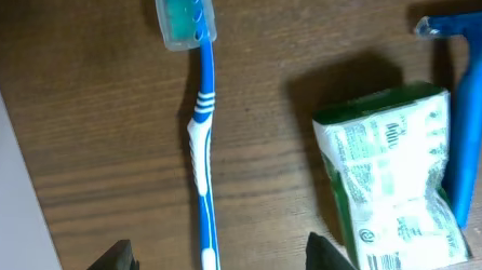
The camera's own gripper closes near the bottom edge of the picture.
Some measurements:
### Can you tell me the distance from the gripper's fingers to the blue toothbrush seen at (203, 143), in centimeters?
8.1 centimetres.

### Can you confirm the jaws are lined up with the green-and-white soap packet seen at (392, 191) to within 5 centimetres? Answer yes or no.
No.

### sideways and vertical correction to aim the gripper at the blue razor seen at (467, 121), in centimeters?
Right 12.6 centimetres, up 0.6 centimetres.

